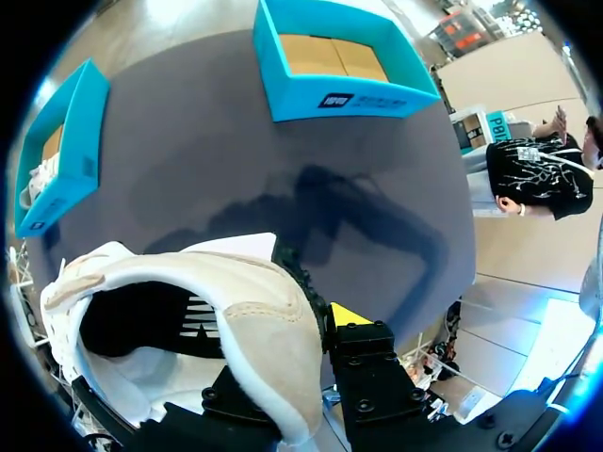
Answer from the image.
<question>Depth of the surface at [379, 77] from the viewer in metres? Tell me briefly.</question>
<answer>About 0.412 metres.</answer>
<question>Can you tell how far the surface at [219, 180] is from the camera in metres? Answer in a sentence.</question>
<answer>Its depth is about 0.313 metres.</answer>
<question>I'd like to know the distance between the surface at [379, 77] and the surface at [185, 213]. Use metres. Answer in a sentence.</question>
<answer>The distance is about 0.585 metres.</answer>
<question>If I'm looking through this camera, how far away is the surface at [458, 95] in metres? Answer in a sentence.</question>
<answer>Its depth is about 1.341 metres.</answer>
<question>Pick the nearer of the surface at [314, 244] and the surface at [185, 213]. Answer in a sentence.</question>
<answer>The closer one is the surface at [185, 213].</answer>
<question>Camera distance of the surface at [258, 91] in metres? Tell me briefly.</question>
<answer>0.321 metres or so.</answer>
